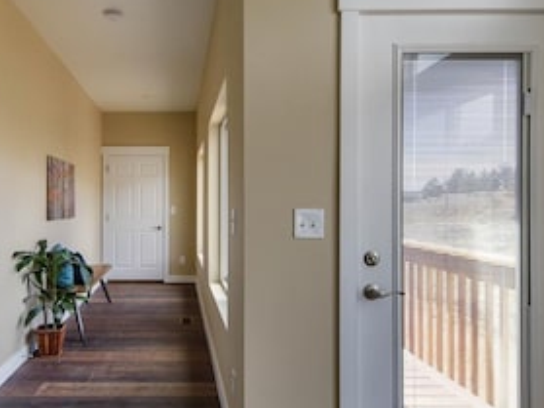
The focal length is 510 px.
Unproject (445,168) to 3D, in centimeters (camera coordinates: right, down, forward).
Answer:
(65, -14, 223)

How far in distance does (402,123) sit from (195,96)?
4.90 m

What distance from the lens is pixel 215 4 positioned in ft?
11.7

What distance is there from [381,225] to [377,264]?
0.50 ft

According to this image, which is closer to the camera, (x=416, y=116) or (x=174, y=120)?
(x=416, y=116)

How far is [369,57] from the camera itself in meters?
2.12

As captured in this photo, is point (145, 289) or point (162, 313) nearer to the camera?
point (162, 313)

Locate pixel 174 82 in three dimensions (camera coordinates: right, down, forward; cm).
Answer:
(-118, -143, 588)

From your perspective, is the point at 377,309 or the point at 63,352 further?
the point at 63,352

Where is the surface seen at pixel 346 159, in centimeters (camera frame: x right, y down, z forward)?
(26, -18, 209)

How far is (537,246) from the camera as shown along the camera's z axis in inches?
90.1

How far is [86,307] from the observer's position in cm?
538

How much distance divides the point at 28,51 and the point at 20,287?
5.92 ft

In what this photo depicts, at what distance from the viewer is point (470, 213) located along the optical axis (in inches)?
88.8

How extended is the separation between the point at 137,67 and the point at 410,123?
3.66 metres

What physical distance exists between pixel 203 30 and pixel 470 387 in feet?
10.4

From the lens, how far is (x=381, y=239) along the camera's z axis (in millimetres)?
2154

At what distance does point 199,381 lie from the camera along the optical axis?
3.36 meters

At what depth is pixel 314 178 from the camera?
2.08 metres

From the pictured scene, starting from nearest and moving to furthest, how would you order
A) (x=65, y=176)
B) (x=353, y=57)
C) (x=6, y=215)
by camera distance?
(x=353, y=57), (x=6, y=215), (x=65, y=176)

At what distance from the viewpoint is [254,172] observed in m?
2.04

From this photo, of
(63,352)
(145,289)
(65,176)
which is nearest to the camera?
(63,352)

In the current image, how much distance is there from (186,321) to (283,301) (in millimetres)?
3185
